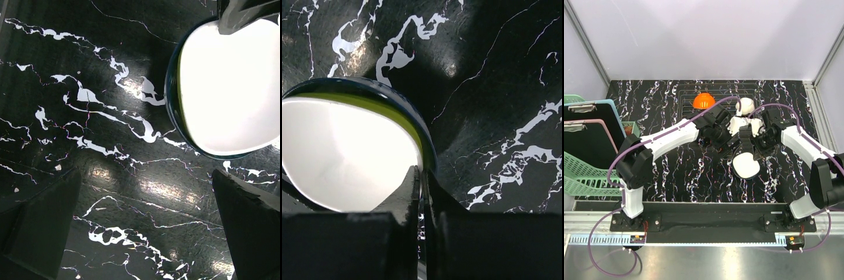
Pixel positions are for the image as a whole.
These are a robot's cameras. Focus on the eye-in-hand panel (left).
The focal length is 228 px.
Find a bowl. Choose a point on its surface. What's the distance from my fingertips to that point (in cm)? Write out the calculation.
Where the fingertips would meet: pixel (147, 171), depth ~ 14.9 cm
Bowl: pixel (237, 87), depth ~ 18.3 cm
Forward = object depth - fingertip depth = 18.3 - 14.9 = 3.4 cm
Right of the fingertips ~ 7.2 cm
Down from the fingertips ~ -6.3 cm
Distance = sqrt(forward**2 + right**2 + down**2) = sqrt(3.4**2 + 7.2**2 + (-6.3)**2) = 10.2 cm
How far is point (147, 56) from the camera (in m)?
0.229
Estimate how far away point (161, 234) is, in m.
0.274
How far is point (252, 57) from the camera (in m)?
0.178
